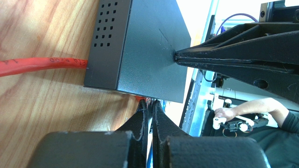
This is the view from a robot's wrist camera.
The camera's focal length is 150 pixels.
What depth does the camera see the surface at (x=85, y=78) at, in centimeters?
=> Approx. 9.6 centimeters
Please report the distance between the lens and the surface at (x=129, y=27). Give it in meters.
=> Approx. 0.089 meters
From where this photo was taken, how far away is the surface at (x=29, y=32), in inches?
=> Approx. 2.7 inches
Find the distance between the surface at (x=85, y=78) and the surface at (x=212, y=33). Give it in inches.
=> Approx. 20.4 inches
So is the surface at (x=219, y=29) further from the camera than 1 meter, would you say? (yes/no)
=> No
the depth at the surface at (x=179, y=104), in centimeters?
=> Approx. 34.8 centimeters
